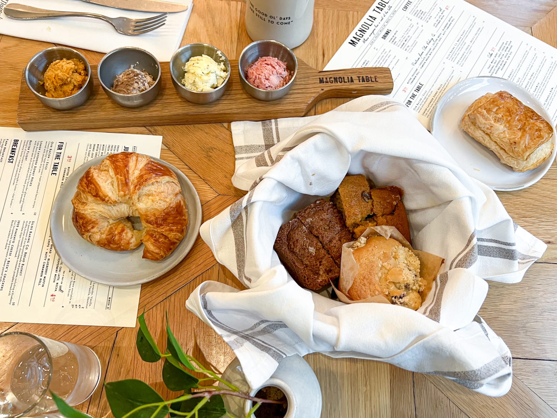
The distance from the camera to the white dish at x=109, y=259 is 59 centimetres.
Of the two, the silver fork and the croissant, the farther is the silver fork.
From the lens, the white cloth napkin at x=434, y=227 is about 55 centimetres away.
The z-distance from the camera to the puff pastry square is 62 centimetres.
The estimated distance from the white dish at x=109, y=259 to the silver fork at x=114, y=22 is 30 centimetres.
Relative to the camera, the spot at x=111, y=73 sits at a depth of 64 centimetres.
